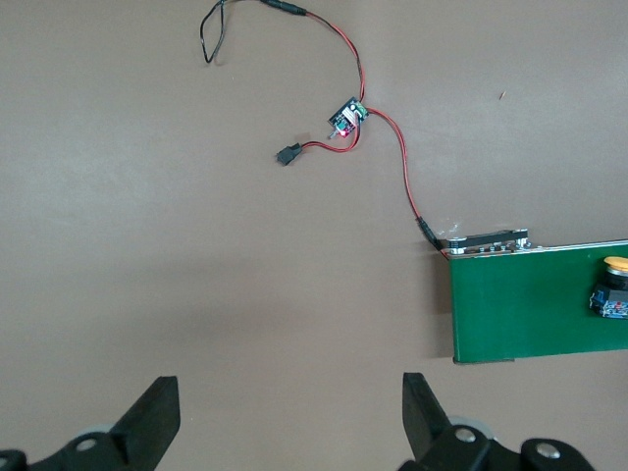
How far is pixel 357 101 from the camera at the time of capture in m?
0.548

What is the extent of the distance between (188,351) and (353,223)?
0.335 metres

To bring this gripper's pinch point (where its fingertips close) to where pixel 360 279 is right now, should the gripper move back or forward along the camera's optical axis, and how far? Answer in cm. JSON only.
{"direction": "forward", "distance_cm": 42.5}

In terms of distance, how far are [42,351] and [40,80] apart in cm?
42.6

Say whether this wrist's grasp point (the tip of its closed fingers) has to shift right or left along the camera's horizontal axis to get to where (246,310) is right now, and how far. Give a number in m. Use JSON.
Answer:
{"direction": "left", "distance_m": 0.101}

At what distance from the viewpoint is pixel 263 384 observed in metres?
0.615

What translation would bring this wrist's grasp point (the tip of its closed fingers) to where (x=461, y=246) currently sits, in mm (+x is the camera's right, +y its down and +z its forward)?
(206, -53, 349)

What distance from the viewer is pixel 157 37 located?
1.806 feet

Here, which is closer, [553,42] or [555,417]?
[553,42]

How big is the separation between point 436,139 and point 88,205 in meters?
0.539

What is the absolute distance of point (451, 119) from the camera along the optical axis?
555mm

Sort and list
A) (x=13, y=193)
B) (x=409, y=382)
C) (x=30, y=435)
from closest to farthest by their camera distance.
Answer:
(x=409, y=382) < (x=13, y=193) < (x=30, y=435)

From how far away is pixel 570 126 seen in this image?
551mm

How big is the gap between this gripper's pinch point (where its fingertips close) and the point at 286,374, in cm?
47.5

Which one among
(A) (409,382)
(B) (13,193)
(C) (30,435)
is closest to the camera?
(A) (409,382)

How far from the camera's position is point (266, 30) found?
54.6 cm

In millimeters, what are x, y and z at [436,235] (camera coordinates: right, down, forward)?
(181, -6, 577)

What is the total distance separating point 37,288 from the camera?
0.604 meters

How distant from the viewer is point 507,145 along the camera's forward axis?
1.828 feet

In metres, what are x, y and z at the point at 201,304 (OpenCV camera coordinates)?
(-0.183, 0.103, 0.601)

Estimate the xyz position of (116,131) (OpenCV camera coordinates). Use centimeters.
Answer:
(-30.3, -16.3, 57.0)

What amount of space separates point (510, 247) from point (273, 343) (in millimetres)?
382

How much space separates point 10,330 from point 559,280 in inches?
33.08

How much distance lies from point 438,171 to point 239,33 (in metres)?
0.352

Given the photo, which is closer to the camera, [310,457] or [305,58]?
[305,58]

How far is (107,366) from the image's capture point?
24.35 inches

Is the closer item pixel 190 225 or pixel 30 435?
pixel 190 225
